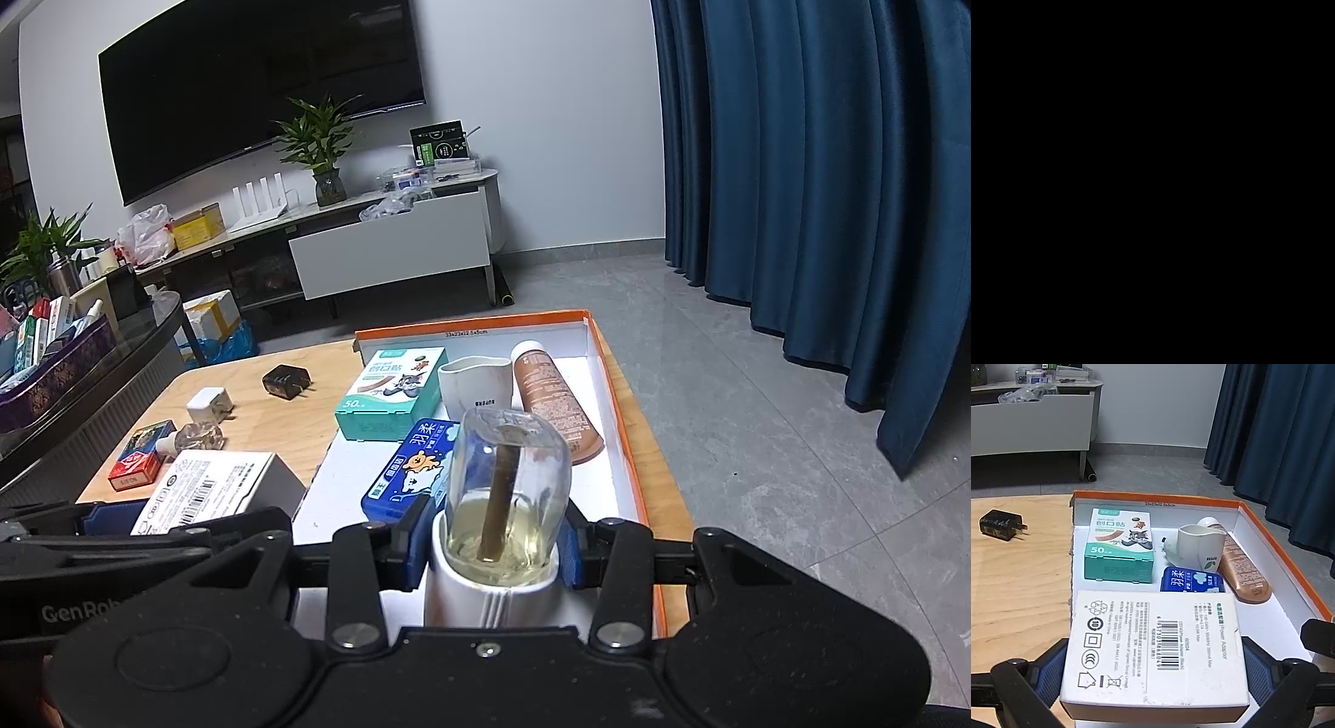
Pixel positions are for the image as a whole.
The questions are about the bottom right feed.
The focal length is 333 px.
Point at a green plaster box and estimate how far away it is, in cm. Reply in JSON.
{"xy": [1119, 545], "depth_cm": 34.6}
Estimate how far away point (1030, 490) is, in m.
1.34
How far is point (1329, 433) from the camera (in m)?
1.06
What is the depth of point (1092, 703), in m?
0.12
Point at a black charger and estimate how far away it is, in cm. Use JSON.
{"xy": [1001, 525], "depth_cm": 37.2}
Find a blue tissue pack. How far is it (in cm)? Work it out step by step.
Location: (1190, 581)
Endpoints: (1162, 578), (1223, 580)
Span in pixels = √((1223 - 1162)² + (580 - 578)²) = 61 px
Actual span ≈ 6.0 cm
Distance from the camera = focal length · actual span / span in pixels = 333 · 6.0 / 61 = 32.8 cm
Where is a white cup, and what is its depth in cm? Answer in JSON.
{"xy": [1199, 543], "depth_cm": 33.0}
